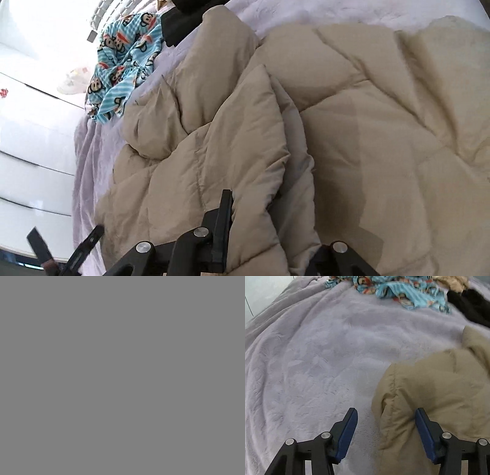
Between the bed @ [302, 360] and the blue printed garment @ [395, 283], how much farther out is the latter? [cm] Tell me briefly.
Close to 6.2cm.

Compared with the surface at [391, 324], is the surface at [443, 444] closer to the camera?
yes

What's the spatial distance between the bed @ [302, 360] and the blue printed garment @ [395, 283]? [cm] Tell me briefly.
Close to 29.4cm.

Determine whether the surface at [315, 337] is positioned farther from the camera than the surface at [436, 448].
yes

how about the surface at [298, 418], is it farther than 7cm from the camera
yes

What's the distance to the surface at [298, 289] from the camera position? [cm] Tell me briefly.
Roughly 42.3cm from the viewpoint.

What distance separates the surface at [370, 298] from the camera? [cm] Answer in a sentence.
That's 32.3cm.

what is distance between the surface at [370, 298] and the surface at [298, 418]
[cm] Answer in a sentence.
That's roughly 34.1cm.

